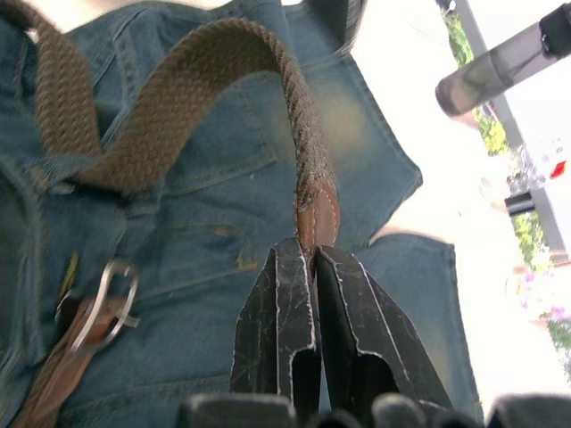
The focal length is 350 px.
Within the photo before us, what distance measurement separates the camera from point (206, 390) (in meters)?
0.200

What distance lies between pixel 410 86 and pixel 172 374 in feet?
1.531

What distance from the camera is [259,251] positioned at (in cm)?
24.5

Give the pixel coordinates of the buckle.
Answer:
(111, 290)

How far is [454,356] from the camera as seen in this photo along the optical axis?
35.9cm

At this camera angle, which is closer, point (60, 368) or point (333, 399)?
point (333, 399)

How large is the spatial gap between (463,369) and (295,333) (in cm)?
38.4

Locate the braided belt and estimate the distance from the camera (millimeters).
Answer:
[169,98], 155 millimeters

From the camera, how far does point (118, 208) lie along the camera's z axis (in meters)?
0.176

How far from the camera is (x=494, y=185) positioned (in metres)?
0.529

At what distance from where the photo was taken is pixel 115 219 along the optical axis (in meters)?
0.176

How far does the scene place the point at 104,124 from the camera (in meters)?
0.197

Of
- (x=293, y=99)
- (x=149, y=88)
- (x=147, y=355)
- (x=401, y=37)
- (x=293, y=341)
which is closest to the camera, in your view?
(x=293, y=341)

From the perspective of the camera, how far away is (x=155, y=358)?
7.67 inches

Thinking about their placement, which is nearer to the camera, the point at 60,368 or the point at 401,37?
the point at 60,368

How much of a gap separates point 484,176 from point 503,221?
93mm

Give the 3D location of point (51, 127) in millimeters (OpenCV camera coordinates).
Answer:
(-120, -44, 176)

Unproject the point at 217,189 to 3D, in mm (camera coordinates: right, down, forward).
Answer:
(-46, -15, 237)

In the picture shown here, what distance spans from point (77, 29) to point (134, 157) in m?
0.128
